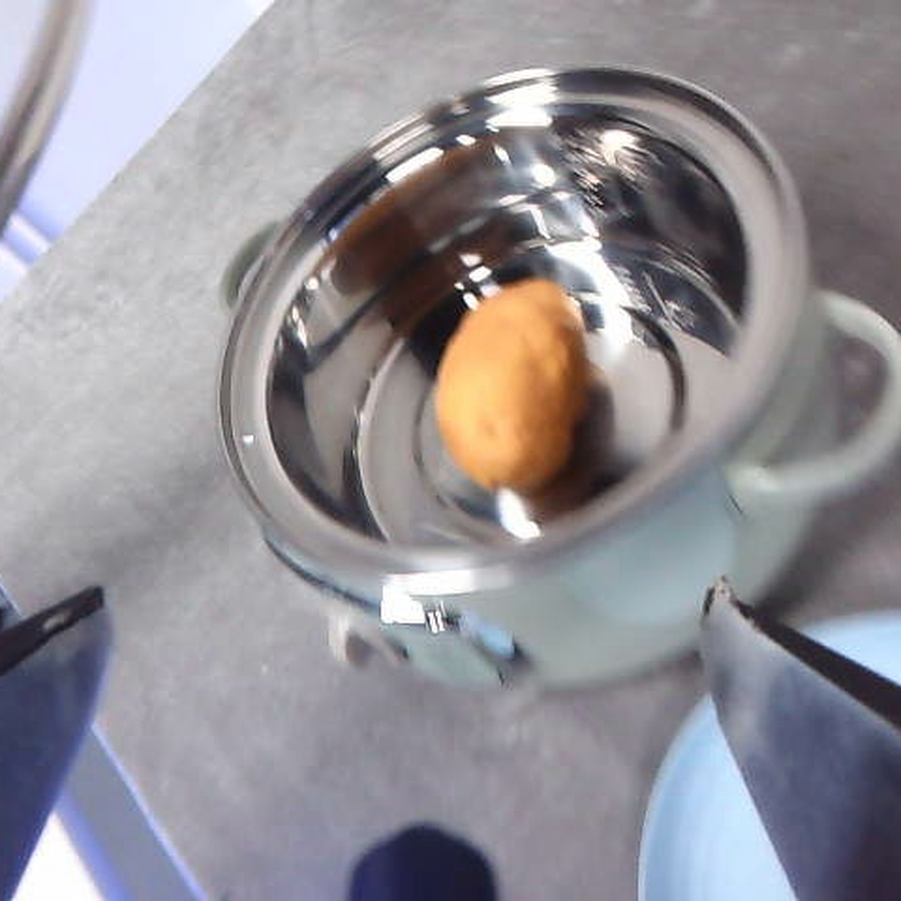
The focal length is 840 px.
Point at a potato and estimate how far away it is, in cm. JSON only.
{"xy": [513, 383], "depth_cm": 34.5}
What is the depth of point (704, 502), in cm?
26.9
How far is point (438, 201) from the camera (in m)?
0.397
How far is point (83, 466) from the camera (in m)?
0.593
